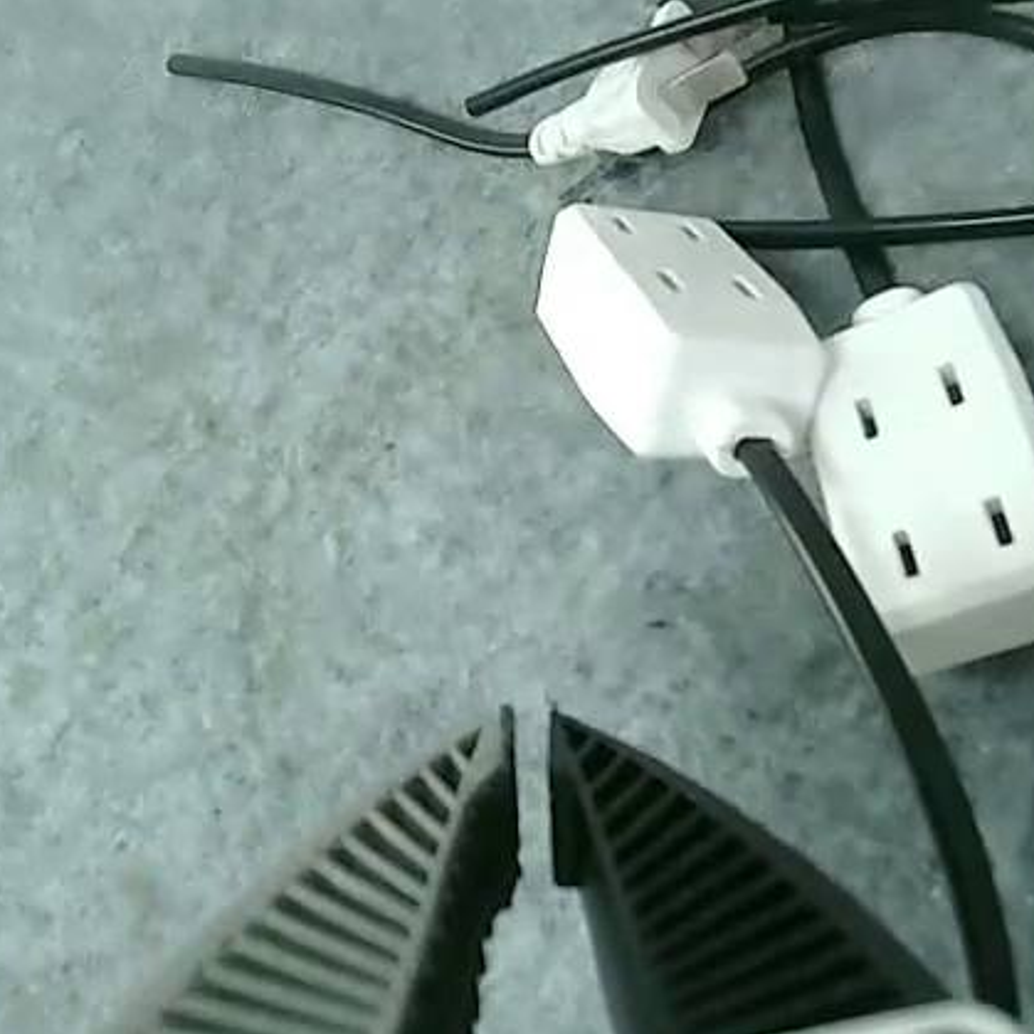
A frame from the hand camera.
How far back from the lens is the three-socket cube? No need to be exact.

15 centimeters

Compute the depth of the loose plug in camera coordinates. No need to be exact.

19 centimeters

